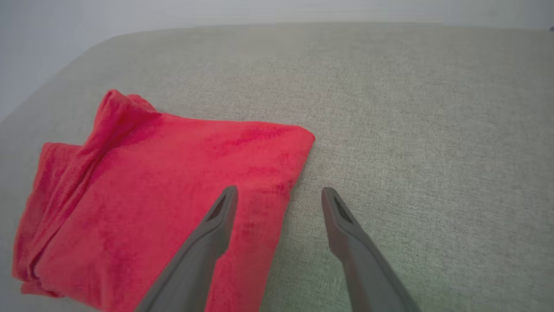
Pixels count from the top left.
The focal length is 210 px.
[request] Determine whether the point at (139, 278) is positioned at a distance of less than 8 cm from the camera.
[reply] no
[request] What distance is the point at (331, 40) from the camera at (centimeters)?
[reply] 28.0 cm
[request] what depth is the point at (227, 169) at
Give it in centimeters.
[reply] 16.0 cm
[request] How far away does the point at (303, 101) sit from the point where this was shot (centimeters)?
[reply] 21.2 cm
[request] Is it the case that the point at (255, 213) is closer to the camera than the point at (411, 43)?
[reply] yes
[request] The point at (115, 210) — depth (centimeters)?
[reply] 15.4 cm
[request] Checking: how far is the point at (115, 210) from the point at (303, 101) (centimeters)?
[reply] 18.3 cm
